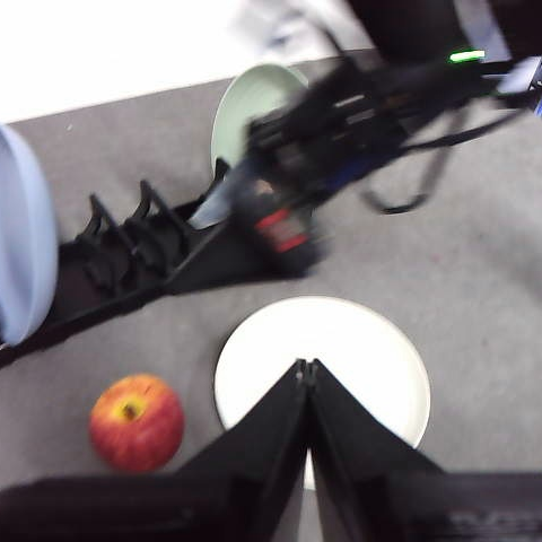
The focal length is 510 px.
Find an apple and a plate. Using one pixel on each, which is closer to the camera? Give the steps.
Apple: at (139, 422), depth ≈ 39.3 cm
Plate: at (373, 363), depth ≈ 52.9 cm
Compare the depths: 39.3 < 52.9
Closer to the camera: apple
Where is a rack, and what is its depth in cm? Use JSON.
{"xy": [107, 271], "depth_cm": 54.5}
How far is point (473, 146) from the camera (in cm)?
86.1
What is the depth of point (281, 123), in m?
0.309
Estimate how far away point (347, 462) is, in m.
0.081
